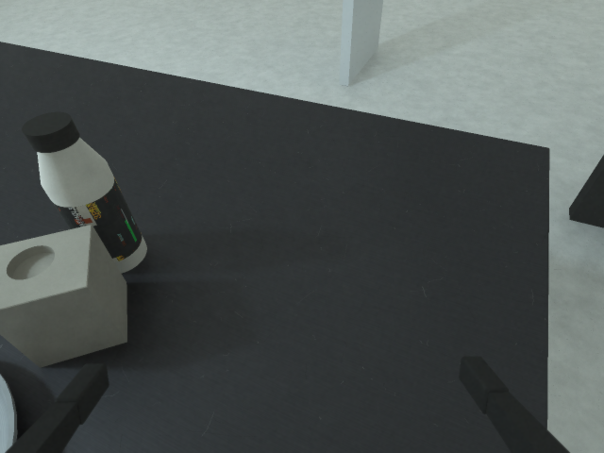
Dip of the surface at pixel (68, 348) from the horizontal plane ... 90°
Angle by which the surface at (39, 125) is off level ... 0°
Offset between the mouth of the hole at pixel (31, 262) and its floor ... 0.3 inches
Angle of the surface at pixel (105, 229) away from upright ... 0°
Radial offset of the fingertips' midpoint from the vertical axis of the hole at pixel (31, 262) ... 8.2 inches
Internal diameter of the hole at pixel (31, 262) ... 1.1 inches
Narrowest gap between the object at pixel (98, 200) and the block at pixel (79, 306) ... 0.5 inches
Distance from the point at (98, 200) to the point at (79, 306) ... 3.1 inches
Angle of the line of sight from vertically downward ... 44°
